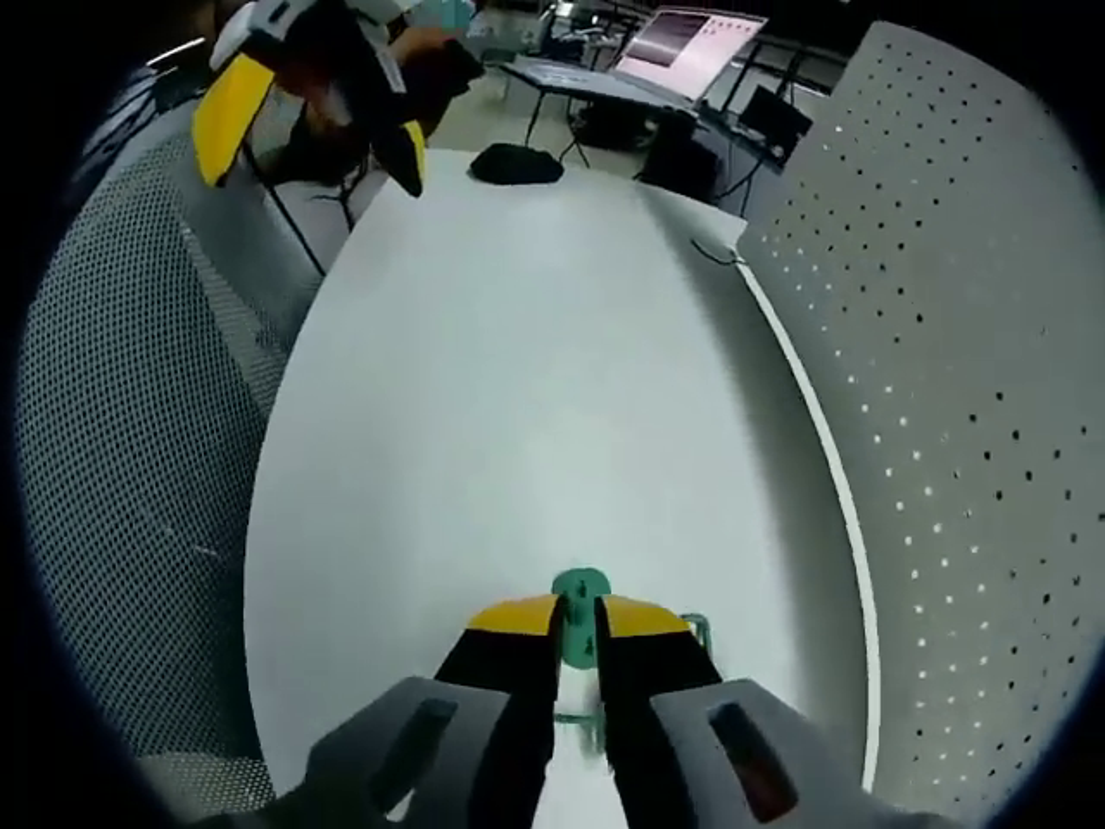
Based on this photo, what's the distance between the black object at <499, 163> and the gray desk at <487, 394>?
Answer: 11.0 in
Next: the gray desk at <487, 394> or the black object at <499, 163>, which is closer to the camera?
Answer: The gray desk
